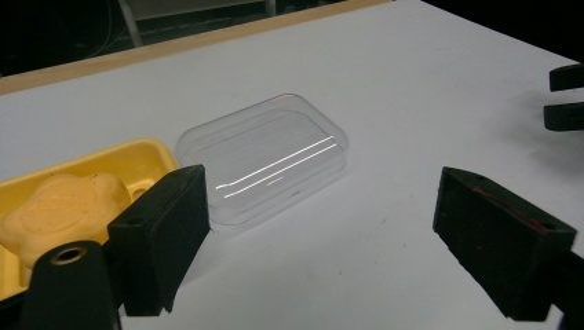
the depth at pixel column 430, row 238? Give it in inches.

11.6 in.

